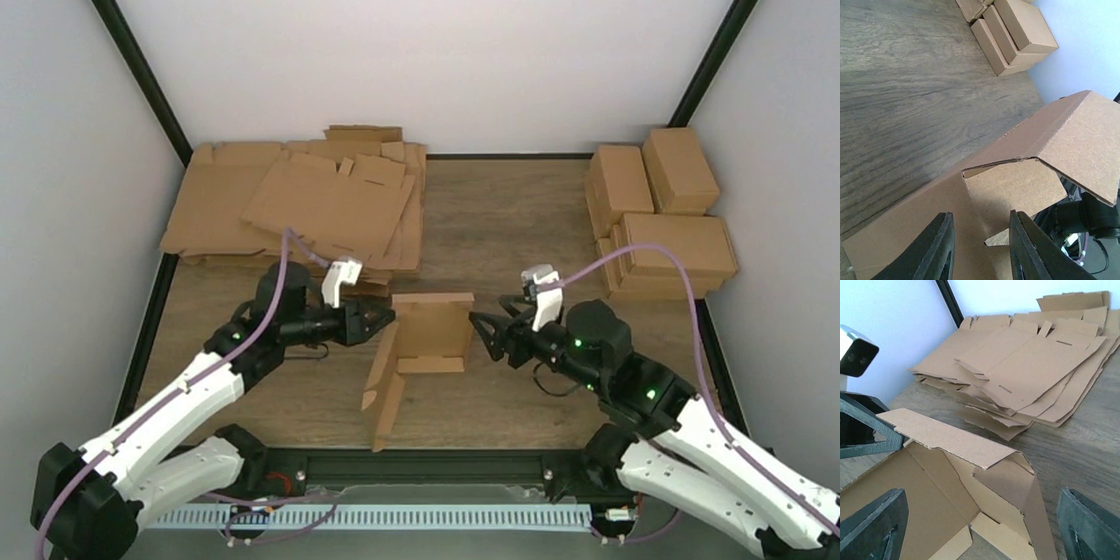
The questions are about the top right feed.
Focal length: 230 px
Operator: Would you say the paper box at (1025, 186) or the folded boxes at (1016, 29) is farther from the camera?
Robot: folded boxes
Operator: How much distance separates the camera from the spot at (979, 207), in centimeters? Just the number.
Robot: 11.0
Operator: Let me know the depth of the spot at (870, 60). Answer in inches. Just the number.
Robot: 12.8
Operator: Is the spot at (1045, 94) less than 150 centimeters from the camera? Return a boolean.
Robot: true
